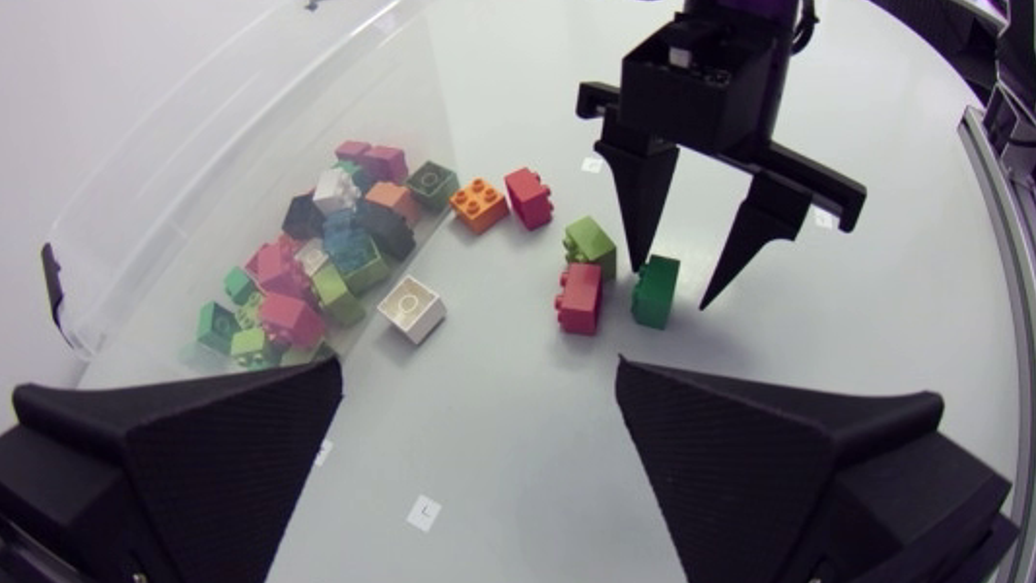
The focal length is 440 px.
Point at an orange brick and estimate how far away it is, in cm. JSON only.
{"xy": [479, 205], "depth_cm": 31.7}
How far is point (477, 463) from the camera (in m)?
0.230
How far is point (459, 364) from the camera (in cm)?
27.1
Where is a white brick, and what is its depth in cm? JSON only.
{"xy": [413, 309], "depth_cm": 27.9}
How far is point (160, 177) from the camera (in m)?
0.268
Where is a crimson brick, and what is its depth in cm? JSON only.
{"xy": [527, 199], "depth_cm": 29.7}
